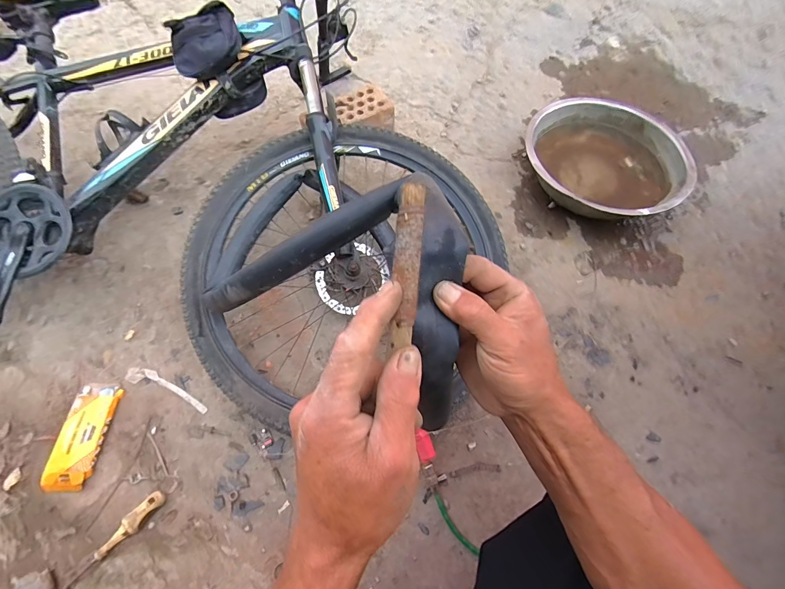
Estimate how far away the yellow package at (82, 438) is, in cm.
66.4
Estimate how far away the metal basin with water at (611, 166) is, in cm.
87.1
